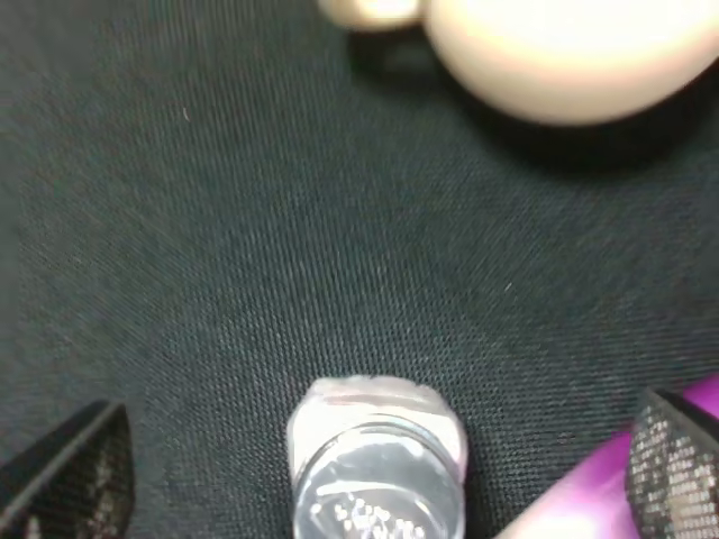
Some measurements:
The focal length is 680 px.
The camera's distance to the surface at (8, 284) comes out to 19.8 cm.
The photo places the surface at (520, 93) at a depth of 16.4 cm.
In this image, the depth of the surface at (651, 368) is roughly 19.8 cm.
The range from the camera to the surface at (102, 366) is 19.9 cm.
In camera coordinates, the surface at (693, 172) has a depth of 19.7 cm.
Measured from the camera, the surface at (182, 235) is 19.7 cm away.
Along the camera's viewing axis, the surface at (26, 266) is 19.8 cm out.
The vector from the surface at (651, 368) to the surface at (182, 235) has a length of 14.0 cm.
